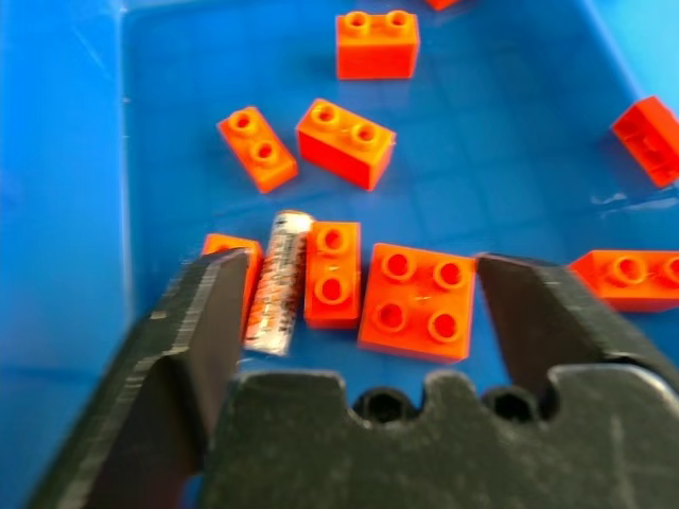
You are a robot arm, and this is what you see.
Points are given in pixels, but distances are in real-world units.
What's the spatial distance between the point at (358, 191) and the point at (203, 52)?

Approx. 0.098 metres

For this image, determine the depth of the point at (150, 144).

Approx. 0.164 metres

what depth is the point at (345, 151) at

Approx. 0.144 metres

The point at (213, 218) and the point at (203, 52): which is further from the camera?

The point at (203, 52)

